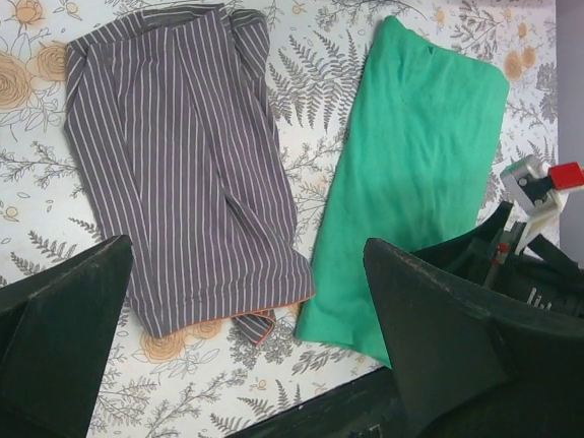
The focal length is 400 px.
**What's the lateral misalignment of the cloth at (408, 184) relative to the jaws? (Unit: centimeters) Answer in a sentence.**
Measured sideways from the fingers, the position of the cloth at (408, 184) is 17.6 centimeters right.

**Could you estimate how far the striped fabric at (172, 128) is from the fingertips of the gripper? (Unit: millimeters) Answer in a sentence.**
The striped fabric at (172, 128) sits 199 millimeters from the gripper's fingertips.

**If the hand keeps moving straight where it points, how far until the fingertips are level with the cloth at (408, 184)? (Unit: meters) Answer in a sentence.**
Along the gripper's pointing direction, the cloth at (408, 184) lies ahead of the fingertips by 0.214 meters.

